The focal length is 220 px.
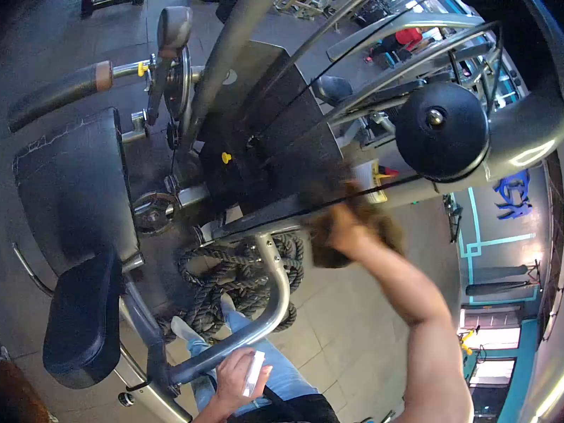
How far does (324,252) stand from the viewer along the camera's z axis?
0.436 metres

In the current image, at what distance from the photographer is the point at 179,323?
98.9cm

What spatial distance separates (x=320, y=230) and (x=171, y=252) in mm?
1032

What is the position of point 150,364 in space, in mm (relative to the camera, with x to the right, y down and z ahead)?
(-581, 677, 648)

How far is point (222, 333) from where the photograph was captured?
1.070m

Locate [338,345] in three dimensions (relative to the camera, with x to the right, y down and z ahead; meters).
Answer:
(0.498, 1.187, 1.614)

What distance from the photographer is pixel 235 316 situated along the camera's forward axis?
990 millimetres

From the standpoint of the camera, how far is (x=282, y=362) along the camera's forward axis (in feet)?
1.895

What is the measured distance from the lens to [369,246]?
0.330m

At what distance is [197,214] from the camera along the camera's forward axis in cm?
115.2

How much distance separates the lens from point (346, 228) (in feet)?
1.122

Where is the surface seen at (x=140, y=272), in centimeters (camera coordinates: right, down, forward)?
(-78.6, 33.9, 99.1)

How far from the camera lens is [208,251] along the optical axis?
117.3 cm
